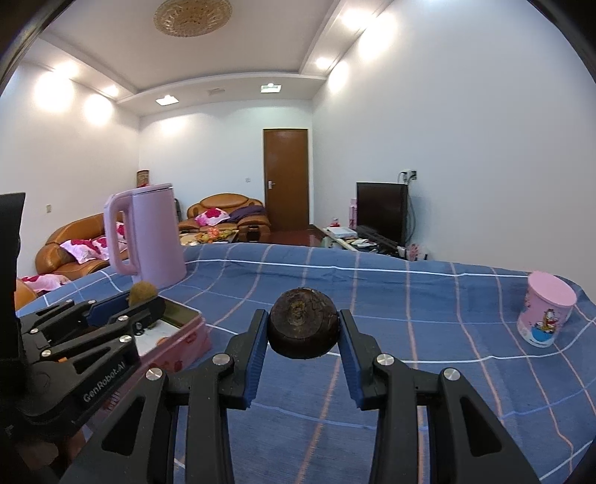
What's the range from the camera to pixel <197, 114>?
3.501 m.
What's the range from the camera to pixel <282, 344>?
0.105 m.
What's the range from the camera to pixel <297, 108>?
3.877 m.
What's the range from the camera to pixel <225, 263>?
0.463 m.
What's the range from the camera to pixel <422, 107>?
1.190 m.
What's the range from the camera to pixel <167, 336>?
0.267 m.
